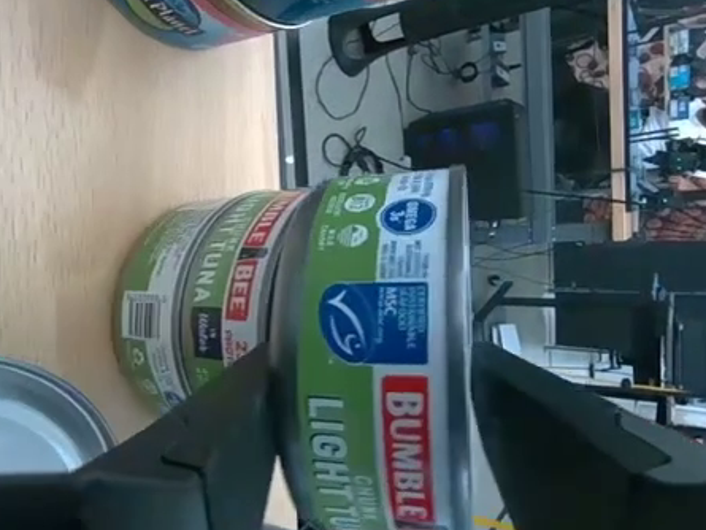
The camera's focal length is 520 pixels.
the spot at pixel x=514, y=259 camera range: 3.24 meters
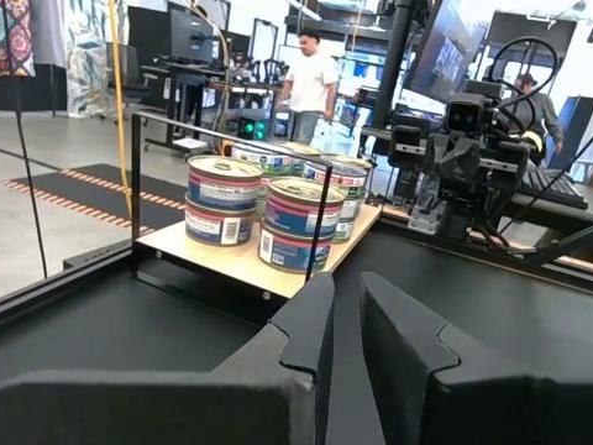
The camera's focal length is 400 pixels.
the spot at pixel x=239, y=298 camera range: 0.41 meters
